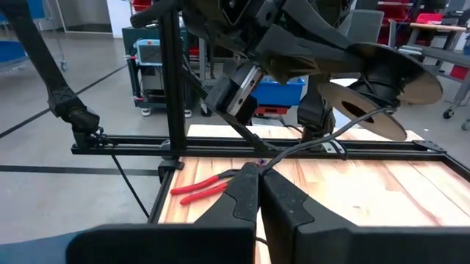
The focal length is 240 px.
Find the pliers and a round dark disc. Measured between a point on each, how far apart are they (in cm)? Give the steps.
Pliers: at (206, 182), depth: about 52.6 cm
Round dark disc: at (423, 90), depth: about 15.2 cm
Difference across the image: about 23.1 cm
Depth difference = 52.6 - 15.2 = 37.4 cm
Total distance = sqrt(difference across the image^2 + depth difference^2) = sqrt(23.1^2 + 37.4^2) = 44.0 cm
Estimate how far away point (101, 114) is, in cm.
252.9
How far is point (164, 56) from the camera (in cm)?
50.5
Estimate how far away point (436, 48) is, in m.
3.182
